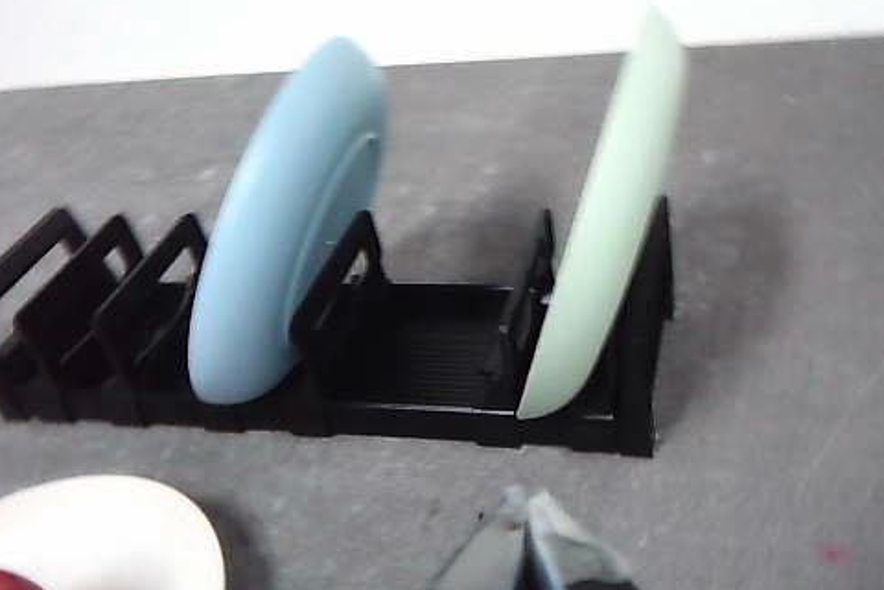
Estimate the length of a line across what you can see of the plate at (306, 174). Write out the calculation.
True size: about 18.1 cm
Edge pixels: (204, 398), (364, 56)
Apparent size = sqrt((364 - 204)^2 + (398 - 56)^2) = 378 px
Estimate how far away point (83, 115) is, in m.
0.836
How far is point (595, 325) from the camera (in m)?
0.328
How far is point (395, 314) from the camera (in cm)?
51.6
